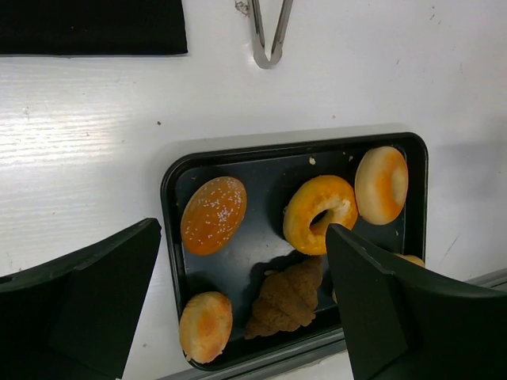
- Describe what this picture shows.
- A dark gripper reaches over a black tray of assorted breads and pastries on a white surface, with a black cloth-like item and a metal tong-like tool near the top.
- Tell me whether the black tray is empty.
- No, it isn't.
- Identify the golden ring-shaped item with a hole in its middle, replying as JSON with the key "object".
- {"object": "bagel"}
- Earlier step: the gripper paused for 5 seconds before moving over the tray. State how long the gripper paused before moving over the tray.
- 5 seconds
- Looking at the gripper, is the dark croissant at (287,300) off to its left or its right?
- right
